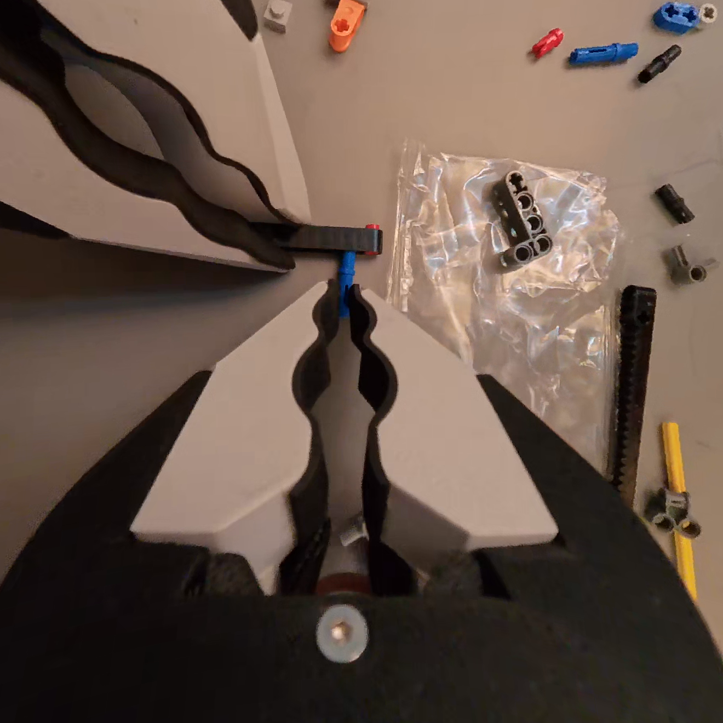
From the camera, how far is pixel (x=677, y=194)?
16.8 centimetres.

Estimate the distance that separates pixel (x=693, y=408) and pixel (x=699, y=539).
5.0 centimetres.

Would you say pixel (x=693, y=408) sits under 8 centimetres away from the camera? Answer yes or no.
No.

